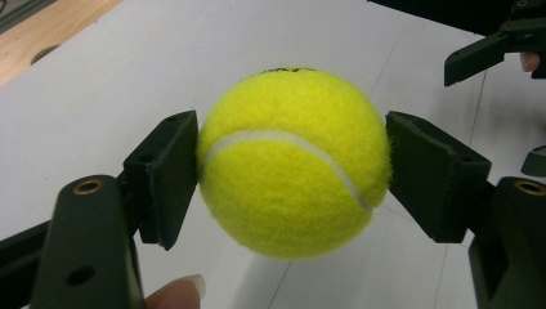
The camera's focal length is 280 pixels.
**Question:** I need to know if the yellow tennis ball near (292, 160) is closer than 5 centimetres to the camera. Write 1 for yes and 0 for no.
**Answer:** 0

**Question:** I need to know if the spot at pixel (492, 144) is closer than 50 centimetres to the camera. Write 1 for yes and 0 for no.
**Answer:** 1

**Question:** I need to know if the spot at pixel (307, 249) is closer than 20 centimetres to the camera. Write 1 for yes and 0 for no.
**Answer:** 1

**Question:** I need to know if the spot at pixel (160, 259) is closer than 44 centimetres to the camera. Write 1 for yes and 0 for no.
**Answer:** 1

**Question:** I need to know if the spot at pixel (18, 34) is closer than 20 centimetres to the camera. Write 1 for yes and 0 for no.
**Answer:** 0

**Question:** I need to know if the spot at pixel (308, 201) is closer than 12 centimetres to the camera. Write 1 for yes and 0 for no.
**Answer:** 1

